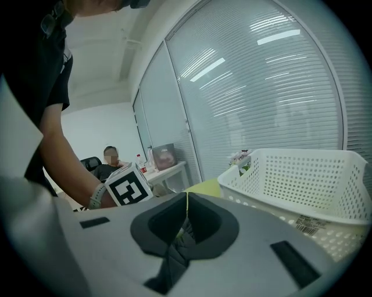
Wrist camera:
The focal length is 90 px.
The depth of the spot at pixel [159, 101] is one hundred four centimetres.
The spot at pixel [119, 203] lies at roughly eleven centimetres from the camera.
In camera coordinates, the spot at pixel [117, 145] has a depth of one hundred ninety-six centimetres.
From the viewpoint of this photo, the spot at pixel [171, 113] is ninety-four centimetres away.
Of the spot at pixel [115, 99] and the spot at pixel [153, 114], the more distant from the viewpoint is the spot at pixel [115, 99].
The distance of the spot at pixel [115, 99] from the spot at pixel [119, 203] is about two hundred ninety-seven centimetres.
